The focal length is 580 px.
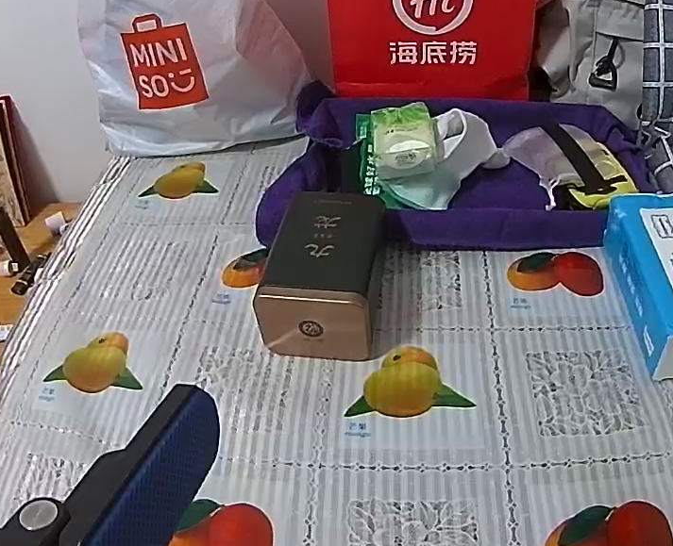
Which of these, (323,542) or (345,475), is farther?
(345,475)

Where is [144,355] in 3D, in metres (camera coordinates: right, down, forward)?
(-0.155, 0.067, 0.445)

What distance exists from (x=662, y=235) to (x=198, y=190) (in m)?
0.45

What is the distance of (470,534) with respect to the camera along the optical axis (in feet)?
1.05

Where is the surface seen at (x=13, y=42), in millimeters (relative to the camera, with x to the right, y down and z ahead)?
(-515, -331, 745)

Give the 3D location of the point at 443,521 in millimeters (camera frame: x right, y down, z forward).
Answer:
(59, 152, 328)

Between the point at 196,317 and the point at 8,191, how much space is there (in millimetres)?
608

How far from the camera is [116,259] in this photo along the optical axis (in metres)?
0.53

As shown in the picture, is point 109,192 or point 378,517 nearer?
point 378,517

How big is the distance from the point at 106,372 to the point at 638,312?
0.42m

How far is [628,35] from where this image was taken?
54.6 cm

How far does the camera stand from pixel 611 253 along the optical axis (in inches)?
17.63

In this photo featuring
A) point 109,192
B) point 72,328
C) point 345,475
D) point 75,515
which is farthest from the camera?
point 109,192

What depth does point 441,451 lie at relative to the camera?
0.36 m

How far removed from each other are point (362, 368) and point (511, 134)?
0.35 meters

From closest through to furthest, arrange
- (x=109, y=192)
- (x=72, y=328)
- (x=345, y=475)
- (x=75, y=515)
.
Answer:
1. (x=75, y=515)
2. (x=345, y=475)
3. (x=72, y=328)
4. (x=109, y=192)

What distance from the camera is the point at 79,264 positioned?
0.53 metres

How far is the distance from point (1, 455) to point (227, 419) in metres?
0.19

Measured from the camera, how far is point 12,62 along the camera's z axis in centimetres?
76.9

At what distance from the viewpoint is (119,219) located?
1.888 ft

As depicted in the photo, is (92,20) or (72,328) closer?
(72,328)

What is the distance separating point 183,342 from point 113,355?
62 millimetres

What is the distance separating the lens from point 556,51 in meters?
0.60
